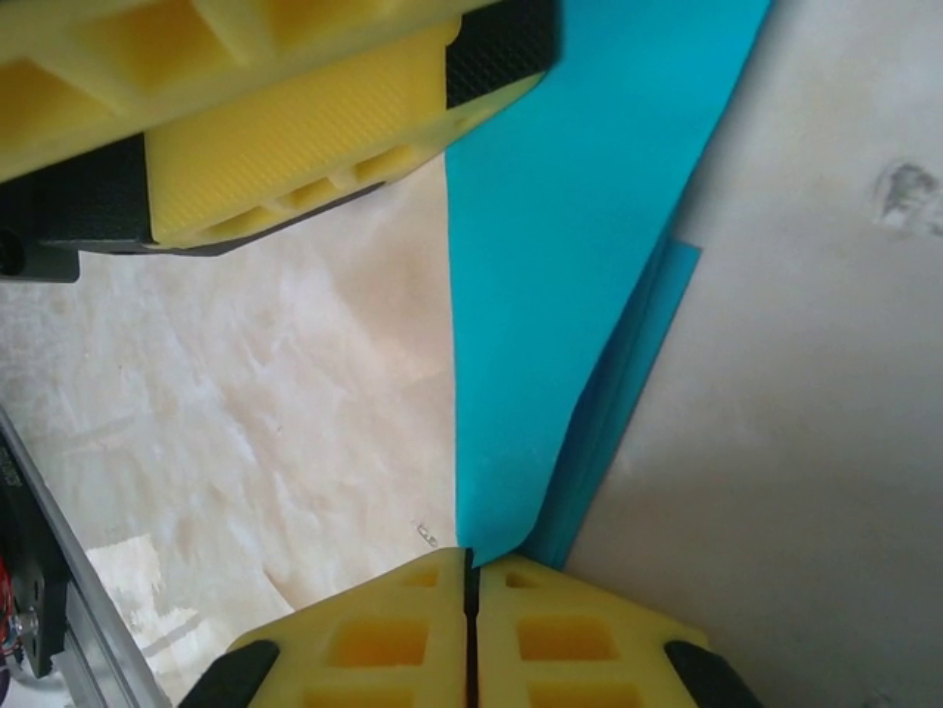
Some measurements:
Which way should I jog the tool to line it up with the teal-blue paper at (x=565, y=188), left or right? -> I'd say right.
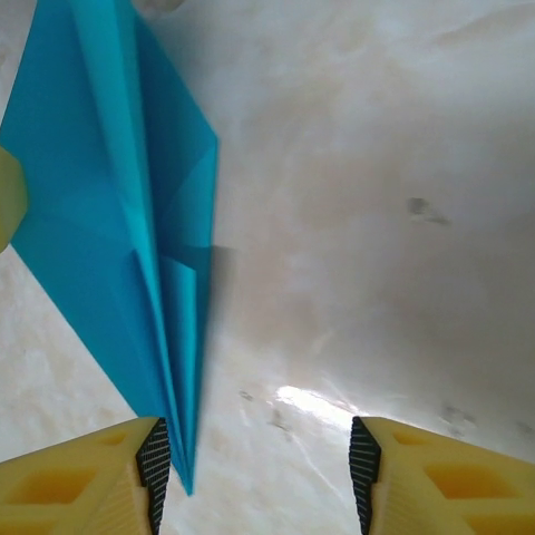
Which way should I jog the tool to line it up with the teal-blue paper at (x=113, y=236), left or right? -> I'd say left.
